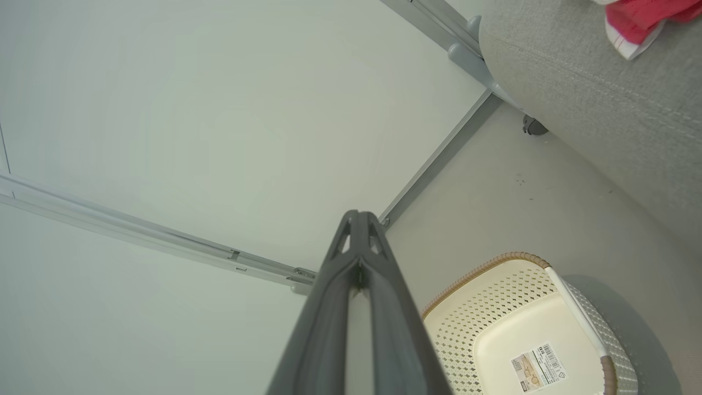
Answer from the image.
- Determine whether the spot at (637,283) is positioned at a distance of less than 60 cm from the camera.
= Yep.
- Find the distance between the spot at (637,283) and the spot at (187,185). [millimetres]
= 1081
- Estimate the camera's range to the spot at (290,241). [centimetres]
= 104.2
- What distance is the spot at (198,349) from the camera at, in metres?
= 0.734
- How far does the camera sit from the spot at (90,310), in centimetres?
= 67.3
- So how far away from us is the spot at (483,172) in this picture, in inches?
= 28.5
